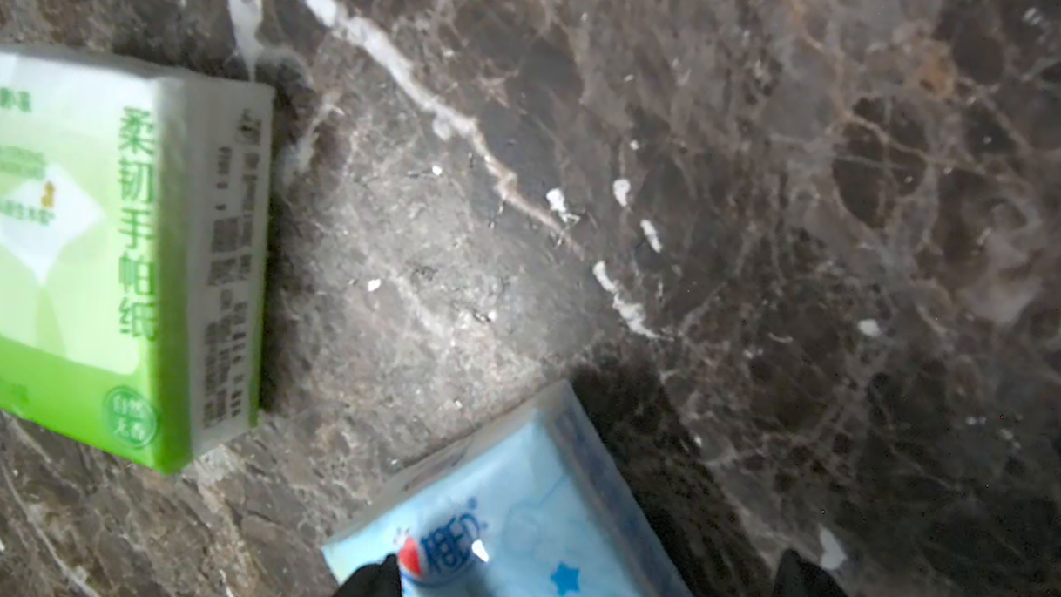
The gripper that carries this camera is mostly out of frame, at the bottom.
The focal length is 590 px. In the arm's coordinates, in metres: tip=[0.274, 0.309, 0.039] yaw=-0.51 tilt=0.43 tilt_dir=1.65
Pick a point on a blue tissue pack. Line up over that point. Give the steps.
Blue tissue pack: pixel (548, 582)
Spot straight below the gripper: (586, 578)
Offset right in the picture ≈ -0.006 m
Offset up in the picture ≈ -0.001 m
Picture right, in the arm's axes = (cos(yaw), sin(yaw)) = (cos(-0.51), sin(-0.51)) = (0.873, -0.488)
Picture up, in the arm's axes = (-sin(yaw), cos(yaw)) = (0.488, 0.873)
Move = offset right * picture right + offset up * picture up = -0.006 * (0.873, -0.488) + (-0.001) * (0.488, 0.873) = (-0.006, 0.002) m
Target = tip + move = (0.274, 0.309) + (-0.006, 0.002) = (0.268, 0.311) m
Length of the move = sqrt((-0.006)^2 + 0.002^2) = 0.006 m
Lined up before moving (within 0.02 m)? 0.006 < 0.02, so yes
